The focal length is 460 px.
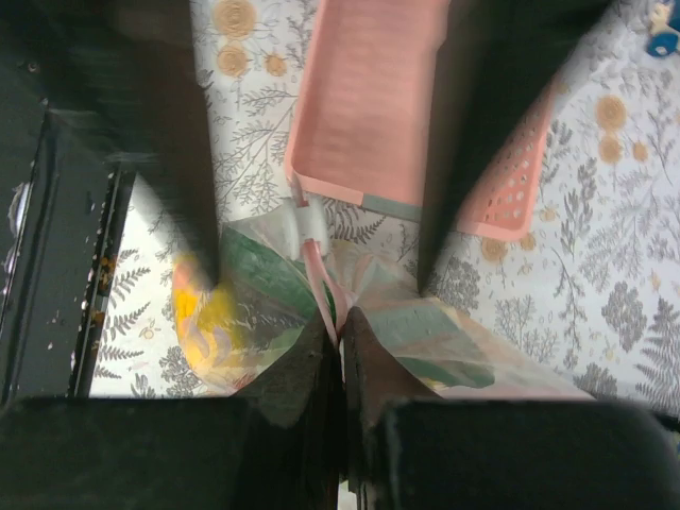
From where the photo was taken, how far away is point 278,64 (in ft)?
1.413

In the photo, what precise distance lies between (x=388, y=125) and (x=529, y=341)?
26.3cm

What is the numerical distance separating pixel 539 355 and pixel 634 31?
376 millimetres

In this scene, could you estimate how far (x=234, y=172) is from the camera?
16.53 inches

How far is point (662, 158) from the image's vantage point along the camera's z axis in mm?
511

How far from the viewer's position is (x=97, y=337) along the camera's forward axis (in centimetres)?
39.4

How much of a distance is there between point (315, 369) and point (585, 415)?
6.4 cm

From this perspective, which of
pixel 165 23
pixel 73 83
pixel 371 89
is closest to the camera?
pixel 73 83

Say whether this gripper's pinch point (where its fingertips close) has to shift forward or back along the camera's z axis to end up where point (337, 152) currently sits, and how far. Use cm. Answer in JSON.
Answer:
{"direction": "forward", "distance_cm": 28.6}

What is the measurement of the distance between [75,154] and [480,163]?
1.321 feet

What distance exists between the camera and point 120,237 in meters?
0.400

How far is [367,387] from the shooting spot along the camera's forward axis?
81mm

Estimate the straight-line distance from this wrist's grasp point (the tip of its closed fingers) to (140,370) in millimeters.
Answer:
316

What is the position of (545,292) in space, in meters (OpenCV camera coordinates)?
(0.215, 0.039, 0.478)

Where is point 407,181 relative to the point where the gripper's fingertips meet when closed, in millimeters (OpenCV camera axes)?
(66, -92, 299)

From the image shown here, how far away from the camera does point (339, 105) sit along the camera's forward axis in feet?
1.433

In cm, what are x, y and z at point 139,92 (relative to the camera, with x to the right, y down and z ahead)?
(-4.0, -3.2, 9.1)

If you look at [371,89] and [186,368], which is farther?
[371,89]

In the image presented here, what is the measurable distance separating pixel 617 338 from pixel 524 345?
11.4 centimetres

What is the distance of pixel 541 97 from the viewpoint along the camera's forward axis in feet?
0.251

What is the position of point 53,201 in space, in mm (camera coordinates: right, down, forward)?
(-244, -46, 390)

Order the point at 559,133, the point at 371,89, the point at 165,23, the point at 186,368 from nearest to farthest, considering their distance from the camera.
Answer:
the point at 165,23
the point at 186,368
the point at 371,89
the point at 559,133

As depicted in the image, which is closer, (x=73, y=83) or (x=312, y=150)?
(x=73, y=83)

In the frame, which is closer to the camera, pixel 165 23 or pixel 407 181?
pixel 165 23

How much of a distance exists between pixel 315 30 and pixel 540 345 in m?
0.375

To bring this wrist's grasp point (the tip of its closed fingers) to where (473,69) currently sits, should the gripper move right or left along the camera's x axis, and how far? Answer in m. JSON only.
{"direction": "right", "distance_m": 0.023}

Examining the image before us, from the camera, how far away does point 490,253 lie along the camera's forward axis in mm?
466
